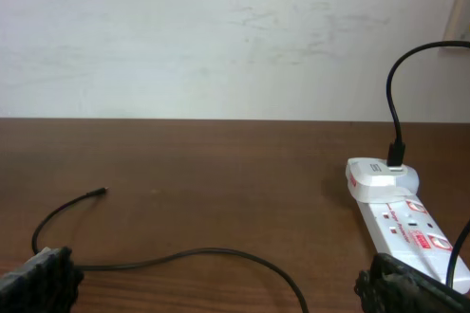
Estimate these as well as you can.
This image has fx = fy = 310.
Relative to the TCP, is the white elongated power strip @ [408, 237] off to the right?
Yes.

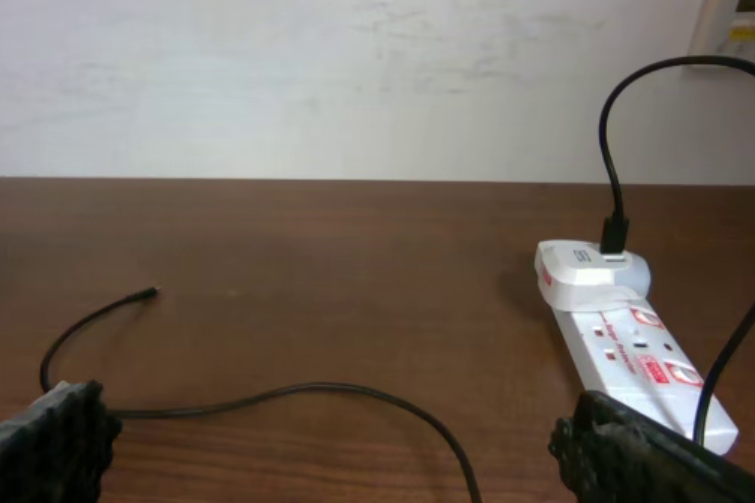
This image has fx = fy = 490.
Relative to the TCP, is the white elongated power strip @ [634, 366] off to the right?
Yes.

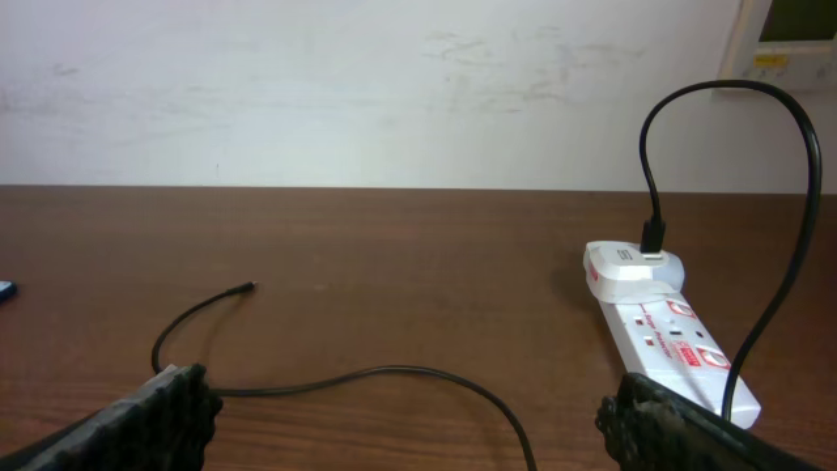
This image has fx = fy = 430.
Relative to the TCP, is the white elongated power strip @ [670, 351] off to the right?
Yes.

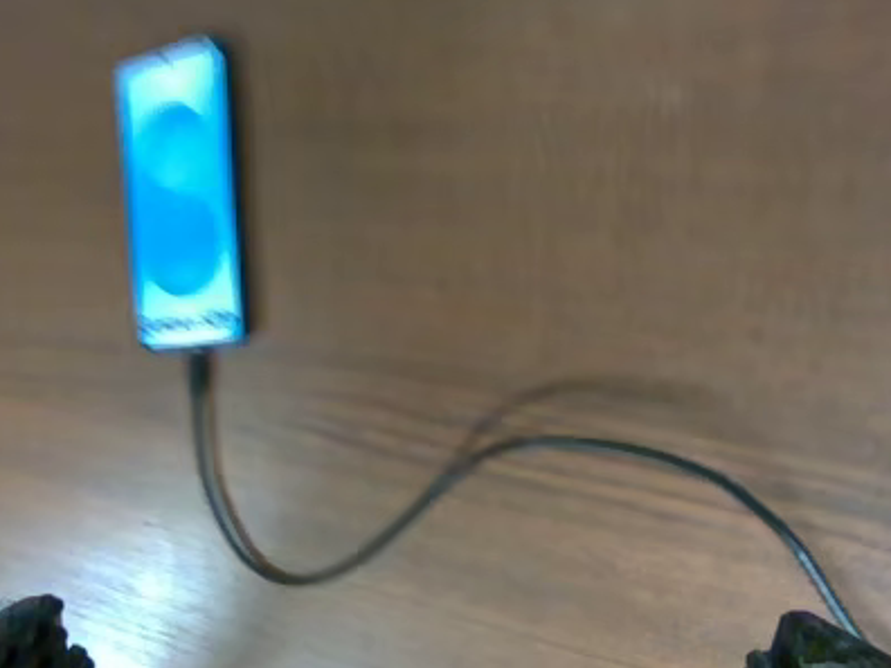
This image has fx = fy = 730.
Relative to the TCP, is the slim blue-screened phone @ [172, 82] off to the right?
No.

